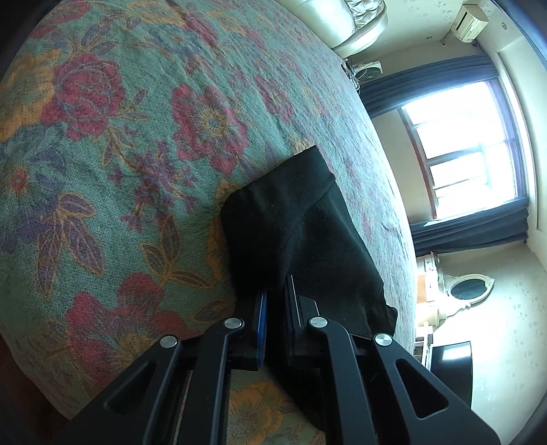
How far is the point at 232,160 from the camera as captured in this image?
13.1 cm

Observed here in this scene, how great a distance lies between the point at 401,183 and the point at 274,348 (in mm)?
3045

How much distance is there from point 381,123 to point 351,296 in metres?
2.866

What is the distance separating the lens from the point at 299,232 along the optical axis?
0.492 ft

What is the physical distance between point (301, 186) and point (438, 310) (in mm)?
2635

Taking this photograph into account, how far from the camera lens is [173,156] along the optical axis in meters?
0.097

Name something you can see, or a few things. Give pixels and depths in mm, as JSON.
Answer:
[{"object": "floral bed", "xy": [120, 154], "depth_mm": 72}]

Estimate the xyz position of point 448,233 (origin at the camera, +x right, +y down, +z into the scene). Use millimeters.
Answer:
(2470, 58, 2229)

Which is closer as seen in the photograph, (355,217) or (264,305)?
(264,305)

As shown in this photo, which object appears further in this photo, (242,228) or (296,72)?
(296,72)

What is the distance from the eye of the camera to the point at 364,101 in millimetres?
2083

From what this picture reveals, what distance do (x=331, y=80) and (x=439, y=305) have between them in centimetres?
251.8

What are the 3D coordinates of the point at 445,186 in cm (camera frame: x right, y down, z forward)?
(244.5, -63.0, 223.0)

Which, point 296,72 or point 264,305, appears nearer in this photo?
point 264,305

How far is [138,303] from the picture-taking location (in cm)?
7.0

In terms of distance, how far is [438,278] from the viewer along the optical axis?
7.279 feet

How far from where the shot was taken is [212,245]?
10.8cm

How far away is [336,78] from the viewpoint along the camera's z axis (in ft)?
1.865
